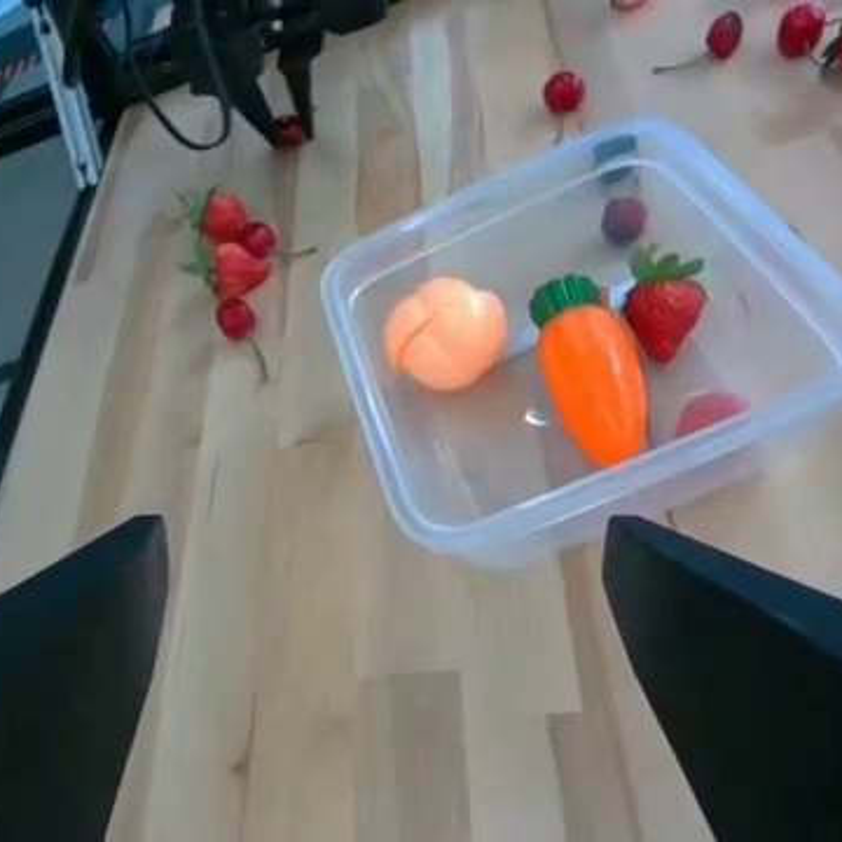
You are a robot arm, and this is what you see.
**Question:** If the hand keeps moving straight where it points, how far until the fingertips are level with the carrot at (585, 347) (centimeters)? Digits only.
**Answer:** 20.3

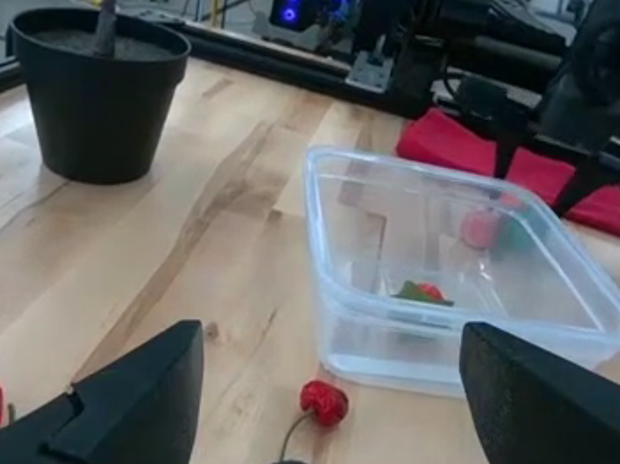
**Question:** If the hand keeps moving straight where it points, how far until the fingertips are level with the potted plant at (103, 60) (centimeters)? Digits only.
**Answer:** 27.4

